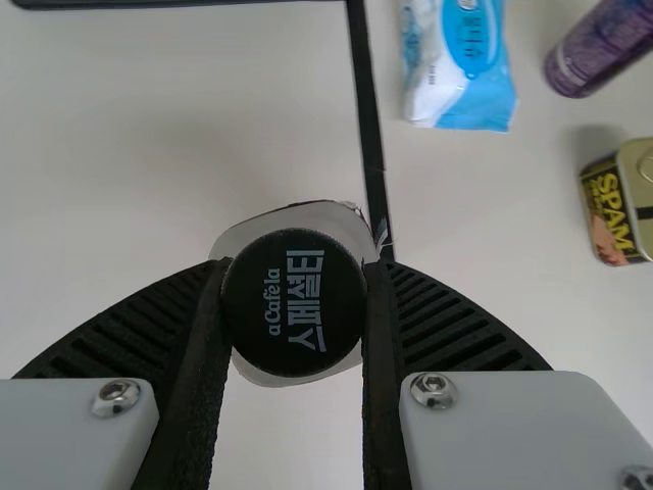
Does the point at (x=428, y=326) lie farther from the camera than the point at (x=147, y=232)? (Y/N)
N
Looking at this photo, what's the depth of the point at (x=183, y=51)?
From the look of it, the point at (x=183, y=51) is 347 millimeters from the camera.
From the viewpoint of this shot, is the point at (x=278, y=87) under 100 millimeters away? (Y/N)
N
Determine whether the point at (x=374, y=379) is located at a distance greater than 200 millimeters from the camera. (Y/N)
N
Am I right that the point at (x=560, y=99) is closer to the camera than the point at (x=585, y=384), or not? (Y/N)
N
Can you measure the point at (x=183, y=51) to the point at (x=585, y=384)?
Straight-line distance, the point at (x=183, y=51) to the point at (x=585, y=384): 380 millimeters.
